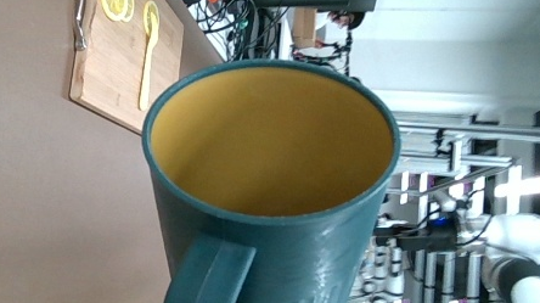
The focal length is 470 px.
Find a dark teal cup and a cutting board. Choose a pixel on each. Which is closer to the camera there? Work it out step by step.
Dark teal cup: pixel (271, 153), depth ≈ 19.0 cm
Cutting board: pixel (107, 68), depth ≈ 63.4 cm
Compare the depths: 19.0 < 63.4
Answer: dark teal cup
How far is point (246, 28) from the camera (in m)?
1.429
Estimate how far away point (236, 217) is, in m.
0.120
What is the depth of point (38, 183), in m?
0.529
